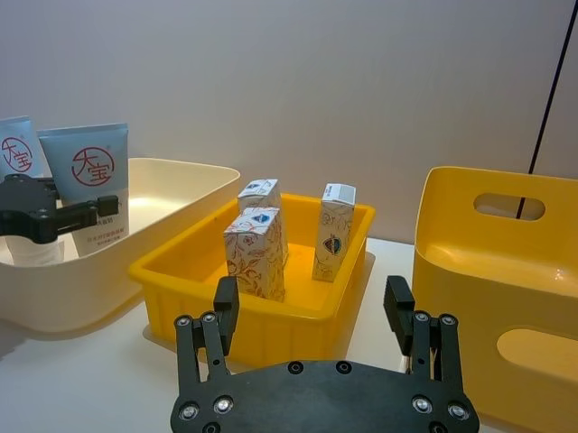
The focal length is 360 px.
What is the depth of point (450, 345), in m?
0.138
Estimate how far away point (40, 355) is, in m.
0.301
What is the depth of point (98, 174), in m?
0.344
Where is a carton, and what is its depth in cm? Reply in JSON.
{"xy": [338, 202], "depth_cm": 37.0}
